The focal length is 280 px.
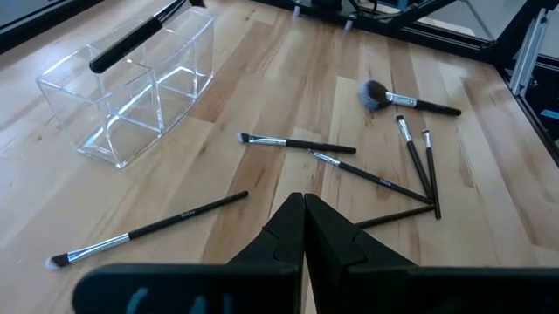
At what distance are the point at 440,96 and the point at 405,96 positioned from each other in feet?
0.218

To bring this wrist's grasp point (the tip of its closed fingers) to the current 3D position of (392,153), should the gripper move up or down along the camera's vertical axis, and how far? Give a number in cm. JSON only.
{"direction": "up", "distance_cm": 2.7}

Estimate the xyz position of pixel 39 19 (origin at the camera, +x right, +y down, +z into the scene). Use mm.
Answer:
(-325, -188, 377)

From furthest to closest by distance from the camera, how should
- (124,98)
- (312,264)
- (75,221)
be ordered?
(124,98) → (75,221) → (312,264)

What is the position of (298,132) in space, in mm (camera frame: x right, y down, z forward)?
(20, -32, 336)

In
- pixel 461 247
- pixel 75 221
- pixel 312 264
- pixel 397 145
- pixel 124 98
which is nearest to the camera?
pixel 312 264

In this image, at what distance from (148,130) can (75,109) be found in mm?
82

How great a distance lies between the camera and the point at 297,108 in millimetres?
366

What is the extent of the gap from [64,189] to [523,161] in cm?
52.3

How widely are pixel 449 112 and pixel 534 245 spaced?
204 mm

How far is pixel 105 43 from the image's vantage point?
386 millimetres

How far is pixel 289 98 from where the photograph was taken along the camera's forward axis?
1.237 ft

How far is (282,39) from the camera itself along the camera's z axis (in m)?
0.483

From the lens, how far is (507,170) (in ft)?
1.158

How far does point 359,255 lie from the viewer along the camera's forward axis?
0.062 m

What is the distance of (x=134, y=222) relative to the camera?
23.1 centimetres

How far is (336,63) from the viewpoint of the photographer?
462mm

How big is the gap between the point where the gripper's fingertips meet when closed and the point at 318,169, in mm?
195

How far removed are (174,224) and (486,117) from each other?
18.15 inches

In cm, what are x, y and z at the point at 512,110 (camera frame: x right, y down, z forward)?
(37.7, -8.0, 45.7)

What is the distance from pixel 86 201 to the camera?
235 mm

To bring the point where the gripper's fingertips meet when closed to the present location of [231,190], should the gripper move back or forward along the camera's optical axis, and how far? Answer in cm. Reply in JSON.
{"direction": "forward", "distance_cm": 15.8}

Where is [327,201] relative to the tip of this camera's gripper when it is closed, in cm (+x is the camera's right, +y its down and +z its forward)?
(3.5, 2.2, 16.8)

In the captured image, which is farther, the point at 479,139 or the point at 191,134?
the point at 479,139

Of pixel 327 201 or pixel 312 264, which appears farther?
pixel 327 201

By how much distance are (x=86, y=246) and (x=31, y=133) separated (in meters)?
0.142

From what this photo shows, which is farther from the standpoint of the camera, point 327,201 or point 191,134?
point 191,134
